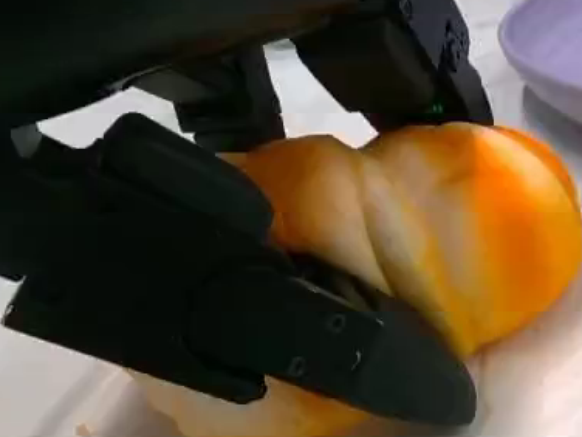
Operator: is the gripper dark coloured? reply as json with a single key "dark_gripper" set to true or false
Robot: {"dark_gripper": true}
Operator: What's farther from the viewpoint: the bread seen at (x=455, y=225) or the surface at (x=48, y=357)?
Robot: The surface at (x=48, y=357).
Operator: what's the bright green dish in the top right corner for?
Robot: the dish is pale purple, not green
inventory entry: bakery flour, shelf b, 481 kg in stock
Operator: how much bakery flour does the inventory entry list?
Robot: 481 kg
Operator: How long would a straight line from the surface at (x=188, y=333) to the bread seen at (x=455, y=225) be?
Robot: Approx. 5.8cm.
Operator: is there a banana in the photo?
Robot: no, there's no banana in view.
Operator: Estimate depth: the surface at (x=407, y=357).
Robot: Approx. 10.7cm.
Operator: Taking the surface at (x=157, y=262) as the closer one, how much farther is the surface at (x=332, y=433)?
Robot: Approx. 4.3cm.
